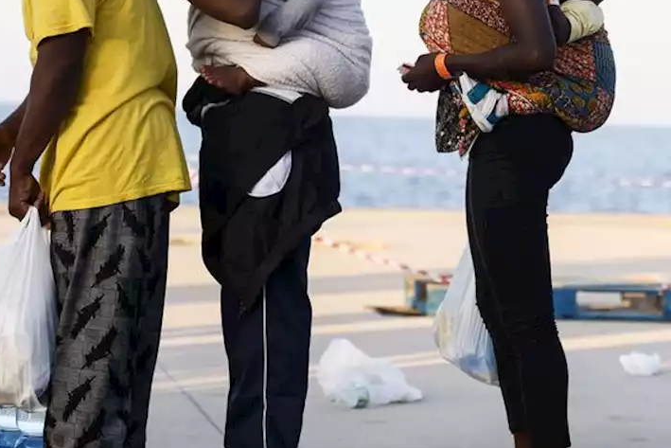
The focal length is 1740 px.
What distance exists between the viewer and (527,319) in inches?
182

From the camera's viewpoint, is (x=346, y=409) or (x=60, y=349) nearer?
(x=60, y=349)

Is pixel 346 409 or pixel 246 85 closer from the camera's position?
pixel 246 85

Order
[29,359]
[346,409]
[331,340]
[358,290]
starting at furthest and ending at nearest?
1. [358,290]
2. [331,340]
3. [346,409]
4. [29,359]

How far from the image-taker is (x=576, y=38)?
15.4 feet

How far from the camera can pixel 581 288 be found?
9.80m

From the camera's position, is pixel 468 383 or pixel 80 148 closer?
pixel 80 148

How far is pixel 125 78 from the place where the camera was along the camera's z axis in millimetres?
4439

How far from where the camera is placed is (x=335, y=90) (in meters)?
4.78

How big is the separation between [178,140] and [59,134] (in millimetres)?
310

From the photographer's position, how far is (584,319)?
9.71 m

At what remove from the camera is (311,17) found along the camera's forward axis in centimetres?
475

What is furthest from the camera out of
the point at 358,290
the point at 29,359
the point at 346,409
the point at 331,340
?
the point at 358,290

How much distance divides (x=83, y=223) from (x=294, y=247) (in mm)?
598

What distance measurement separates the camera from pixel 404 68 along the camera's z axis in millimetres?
4773

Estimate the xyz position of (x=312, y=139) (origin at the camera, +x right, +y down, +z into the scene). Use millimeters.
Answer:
(-62, -229, 4752)

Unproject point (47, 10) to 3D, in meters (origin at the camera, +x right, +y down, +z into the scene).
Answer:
(-0.70, -0.52, 4.28)

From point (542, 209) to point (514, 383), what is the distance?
1.76 feet

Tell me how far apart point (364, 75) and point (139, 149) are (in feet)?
2.47

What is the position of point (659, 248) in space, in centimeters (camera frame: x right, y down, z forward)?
(277, 21, 1487)

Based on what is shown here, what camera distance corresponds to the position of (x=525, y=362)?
183 inches

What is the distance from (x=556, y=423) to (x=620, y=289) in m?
5.28

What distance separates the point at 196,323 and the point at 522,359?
4714 mm
